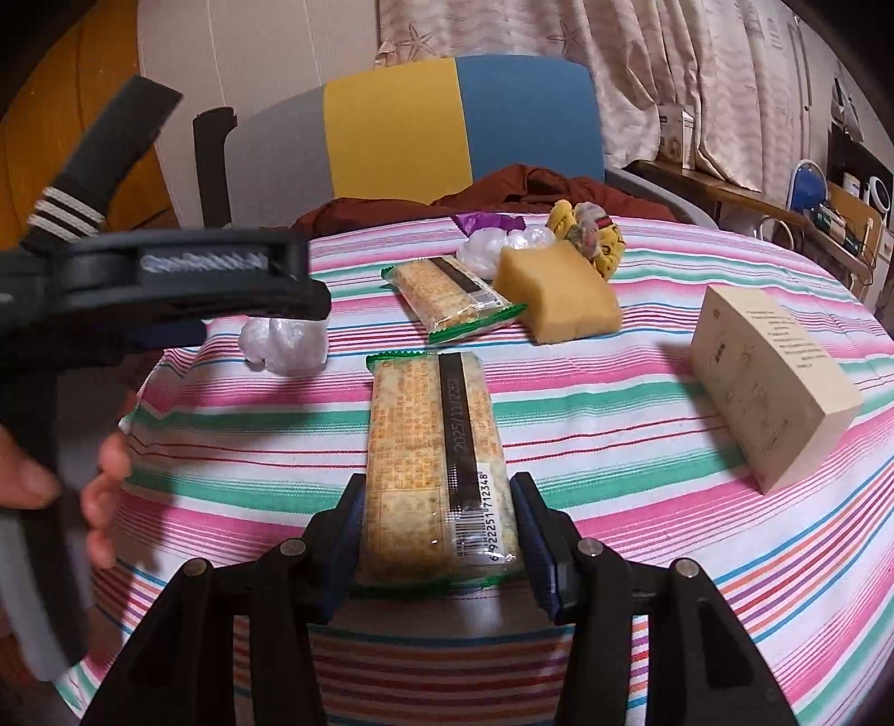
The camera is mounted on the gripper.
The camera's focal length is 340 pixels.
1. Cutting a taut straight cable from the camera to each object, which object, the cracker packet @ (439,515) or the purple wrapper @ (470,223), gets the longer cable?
the purple wrapper
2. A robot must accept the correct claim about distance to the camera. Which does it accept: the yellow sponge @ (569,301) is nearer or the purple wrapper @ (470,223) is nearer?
the yellow sponge is nearer
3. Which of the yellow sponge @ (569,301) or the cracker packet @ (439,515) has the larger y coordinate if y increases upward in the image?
the yellow sponge
